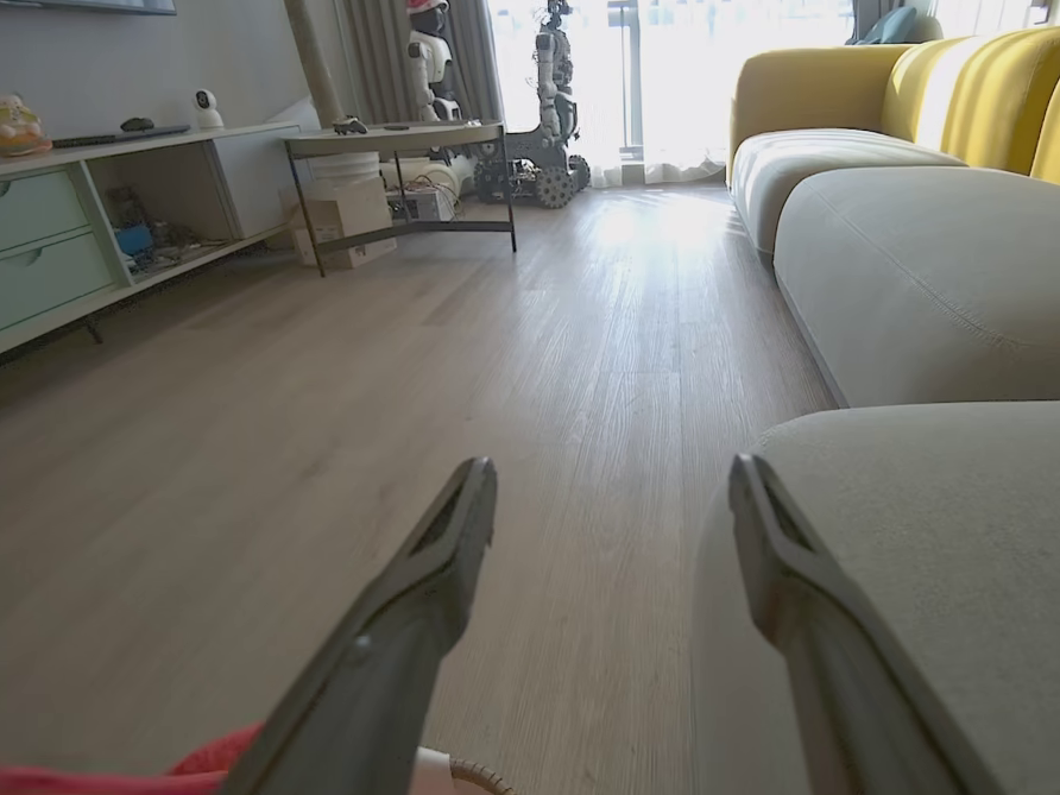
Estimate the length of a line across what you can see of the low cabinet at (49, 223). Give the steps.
True size ≈ 39.3 cm
Edge pixels: (21, 159), (90, 315)
Apparent size = √((90 − 21)² + (315 − 159)²) = 171 px
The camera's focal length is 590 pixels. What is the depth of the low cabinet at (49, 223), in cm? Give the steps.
Distance = focal length × true size / apparent size = 590 × 39.3 / 171 = 135.6 cm
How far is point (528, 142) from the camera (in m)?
3.25
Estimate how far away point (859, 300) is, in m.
0.91
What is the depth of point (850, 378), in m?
0.94
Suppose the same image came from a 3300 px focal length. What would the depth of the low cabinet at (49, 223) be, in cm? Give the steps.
Distance = focal length × true size / apparent size = 3300 × 39.3 / 171 = 758.4 cm
